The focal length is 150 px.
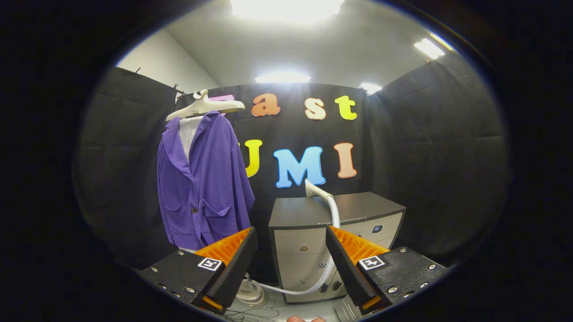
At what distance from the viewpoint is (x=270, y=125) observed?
1038 millimetres

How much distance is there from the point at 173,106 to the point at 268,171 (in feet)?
4.012

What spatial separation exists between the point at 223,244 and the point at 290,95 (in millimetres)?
1237

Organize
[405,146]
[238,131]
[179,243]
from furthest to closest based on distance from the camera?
[238,131]
[405,146]
[179,243]

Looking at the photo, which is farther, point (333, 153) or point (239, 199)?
point (333, 153)

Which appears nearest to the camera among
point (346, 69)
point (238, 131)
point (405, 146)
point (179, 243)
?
point (179, 243)

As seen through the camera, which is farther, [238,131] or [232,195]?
[238,131]

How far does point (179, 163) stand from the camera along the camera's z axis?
406mm

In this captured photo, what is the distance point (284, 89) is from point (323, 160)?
75.4cm

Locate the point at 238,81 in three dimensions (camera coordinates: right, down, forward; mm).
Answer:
(-1312, -2453, 2900)

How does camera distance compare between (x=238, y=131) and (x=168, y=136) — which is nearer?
(x=168, y=136)

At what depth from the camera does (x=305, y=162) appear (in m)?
1.032

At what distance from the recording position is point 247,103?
1.022 m

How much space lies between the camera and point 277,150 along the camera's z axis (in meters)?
1.027

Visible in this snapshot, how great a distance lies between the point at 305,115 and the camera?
3.531 ft

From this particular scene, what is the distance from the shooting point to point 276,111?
1.050 m

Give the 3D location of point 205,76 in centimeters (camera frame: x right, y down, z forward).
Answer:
(-180.3, -218.8, 212.4)

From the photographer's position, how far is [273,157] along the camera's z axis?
1.023 meters

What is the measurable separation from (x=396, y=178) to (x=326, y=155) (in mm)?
562

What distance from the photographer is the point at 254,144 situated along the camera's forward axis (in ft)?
3.324

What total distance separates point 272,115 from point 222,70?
2766mm

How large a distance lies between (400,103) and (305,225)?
1048mm

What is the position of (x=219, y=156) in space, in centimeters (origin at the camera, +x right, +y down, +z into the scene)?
(-23.6, -4.0, 44.4)
